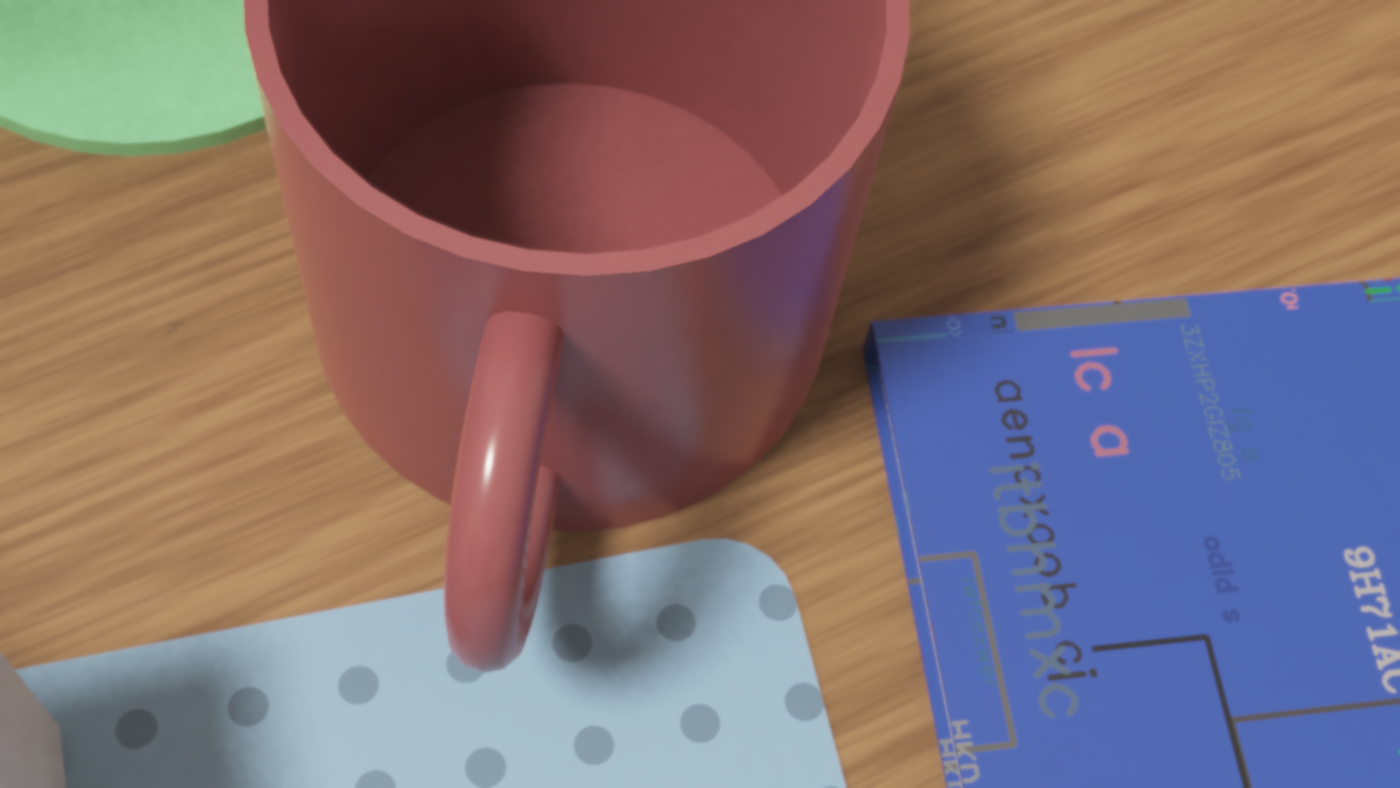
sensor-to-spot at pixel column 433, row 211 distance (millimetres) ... 315
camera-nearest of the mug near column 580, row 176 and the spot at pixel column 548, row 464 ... spot at pixel column 548, row 464
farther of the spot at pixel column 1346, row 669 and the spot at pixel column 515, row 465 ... spot at pixel column 1346, row 669
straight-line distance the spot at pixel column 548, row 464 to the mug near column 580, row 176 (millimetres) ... 67
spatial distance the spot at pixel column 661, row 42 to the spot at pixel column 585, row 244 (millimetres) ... 36
